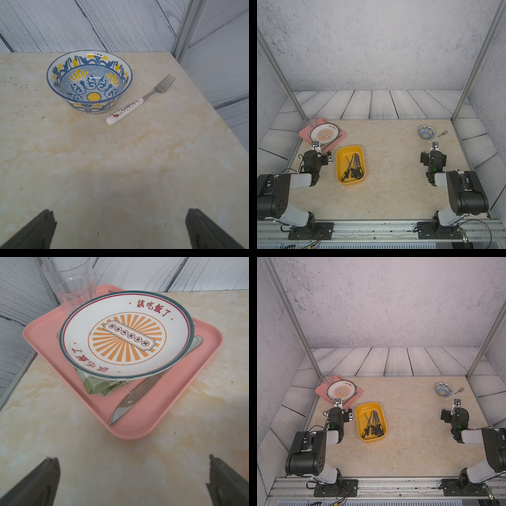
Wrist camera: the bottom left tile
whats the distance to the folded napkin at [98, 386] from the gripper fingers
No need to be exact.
Approx. 0.10 m
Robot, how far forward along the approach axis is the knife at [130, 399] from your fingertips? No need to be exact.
Approx. 0.10 m
